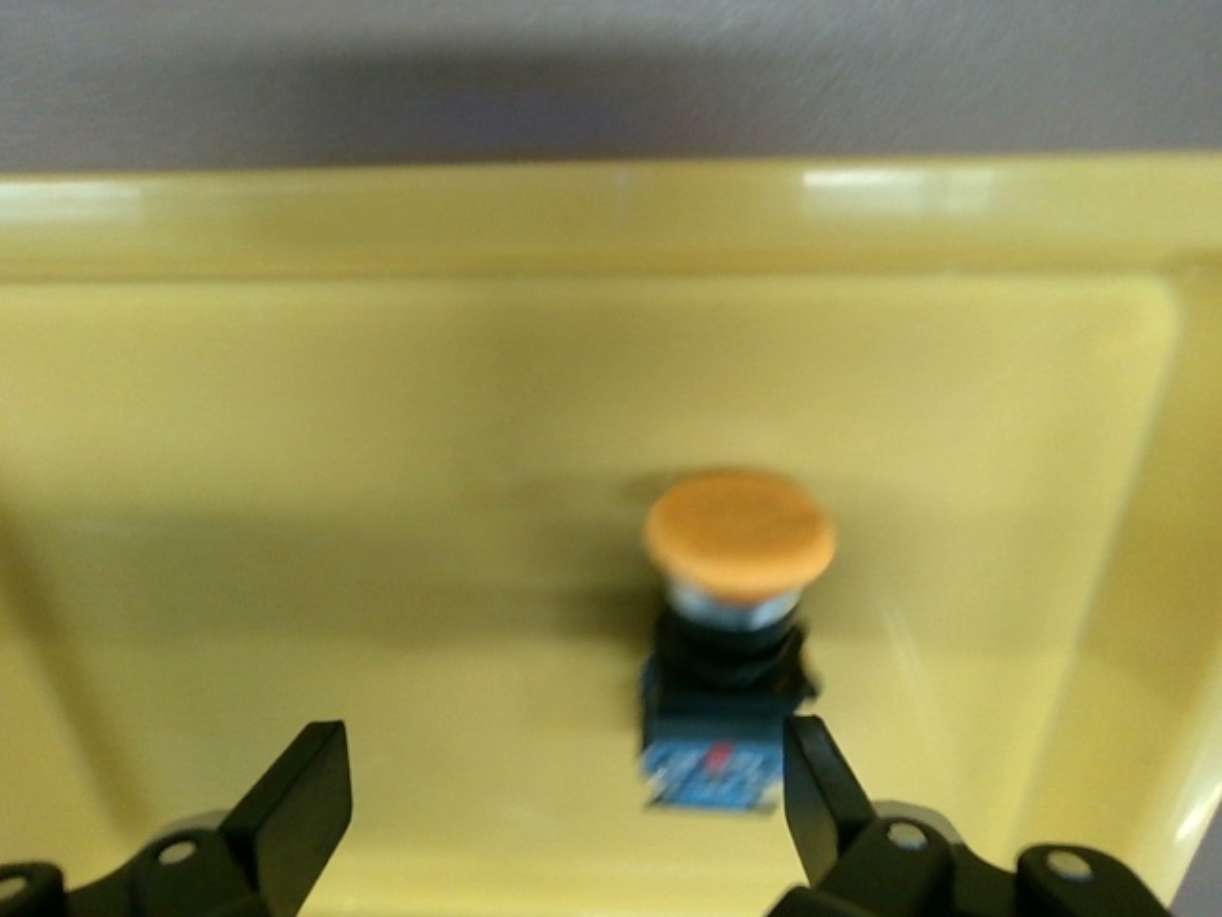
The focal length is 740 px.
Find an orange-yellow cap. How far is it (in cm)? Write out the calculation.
Position in the image: (737, 574)
Endpoints: (644, 536), (835, 536)
Size in pixels = 835 - 644 = 191 px
Actual size: about 4.0 cm
Depth = focal length * actual size / size in pixels = 740 * 4.0 / 191 = 15.5 cm
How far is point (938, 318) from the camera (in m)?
0.15
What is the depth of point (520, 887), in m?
0.24
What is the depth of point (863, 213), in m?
0.12
